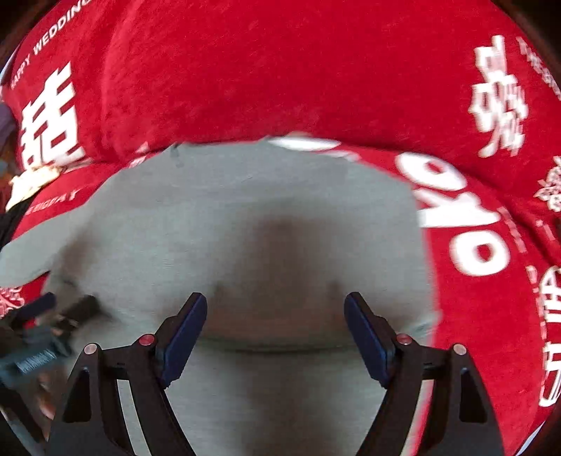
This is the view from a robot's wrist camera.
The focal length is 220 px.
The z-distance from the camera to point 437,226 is 16.9 centimetres.
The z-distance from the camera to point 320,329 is 11.7 centimetres.
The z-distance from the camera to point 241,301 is 13.1 centimetres.
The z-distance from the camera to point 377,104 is 19.8 centimetres.
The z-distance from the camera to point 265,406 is 9.7 centimetres.
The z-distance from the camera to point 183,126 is 25.1 centimetres.
